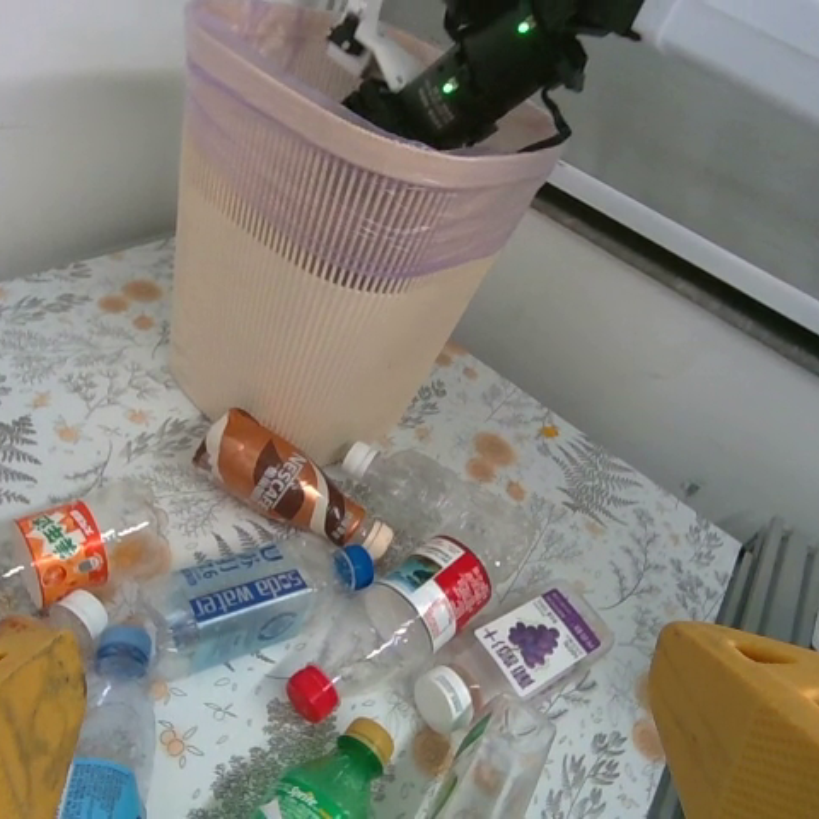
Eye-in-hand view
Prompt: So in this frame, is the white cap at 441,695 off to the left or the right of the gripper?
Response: right

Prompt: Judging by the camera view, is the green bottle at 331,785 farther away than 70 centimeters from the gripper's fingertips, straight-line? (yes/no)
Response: no

